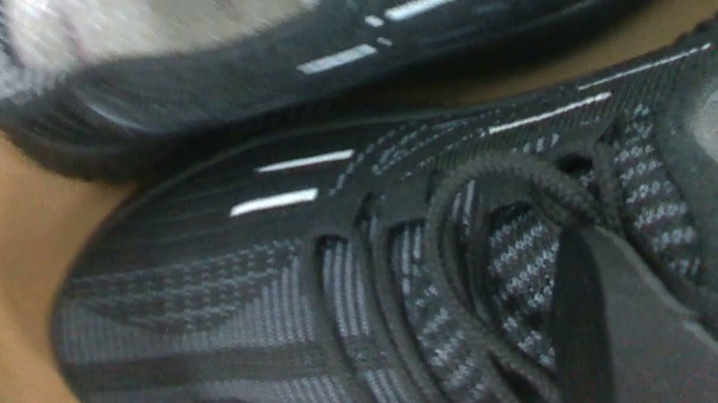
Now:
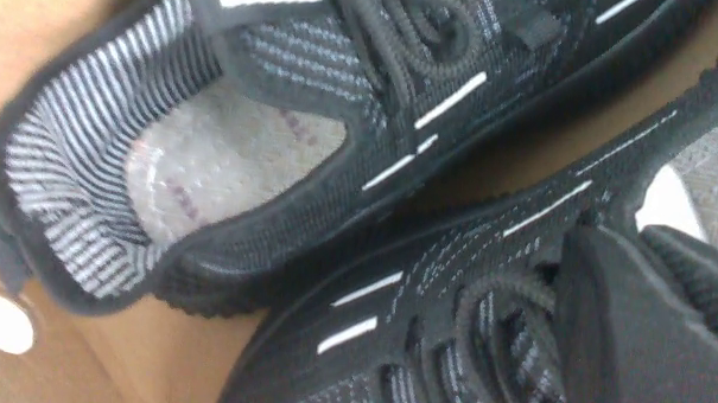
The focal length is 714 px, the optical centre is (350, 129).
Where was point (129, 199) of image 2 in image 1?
[5, 17]
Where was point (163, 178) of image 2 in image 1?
[54, 6]
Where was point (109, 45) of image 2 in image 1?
out of view
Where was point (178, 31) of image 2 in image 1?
out of view
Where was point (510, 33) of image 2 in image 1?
out of view
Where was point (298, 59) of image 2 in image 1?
out of view
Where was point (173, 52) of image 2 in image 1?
out of view
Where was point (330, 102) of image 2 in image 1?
out of view
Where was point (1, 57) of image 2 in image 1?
out of view
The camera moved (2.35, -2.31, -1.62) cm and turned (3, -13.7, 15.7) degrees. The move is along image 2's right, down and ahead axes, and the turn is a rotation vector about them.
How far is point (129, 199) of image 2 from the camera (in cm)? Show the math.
Same point in image 1: (5, 17)
Lens distortion: small
With the camera's turn undone = (5, 17) rotated by (-3, 13.7, -15.7) degrees = (186, 129)
Shift in y = 129 - 199 = -70 px
Pixels from centre = 129 - 129 = 0 px
Depth = (focal length · move down - pixels from centre · move ahead) / shift = (714 · (-2.31) - 0 · (-1.62)) / (-70) = (-1649.34 - 0) / (-70) = -1649.34 / (-70) = 23.6 cm
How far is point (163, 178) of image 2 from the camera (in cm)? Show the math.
Same point in image 1: (54, 6)
Lens distortion: small
With the camera's turn undone = (54, 6) rotated by (-3, 13.7, -15.7) degrees = (223, 107)
Shift in y = 107 - 178 = -71 px
Pixels from centre = 107 - 129 = -22 px
Depth = (focal length · move down - pixels from centre · move ahead) / shift = (714 · (-2.31) - (-22) · (-1.62)) / (-71) = (-1649.34 - 35.64) / (-71) = -1684.98 / (-71) = 23.7 cm
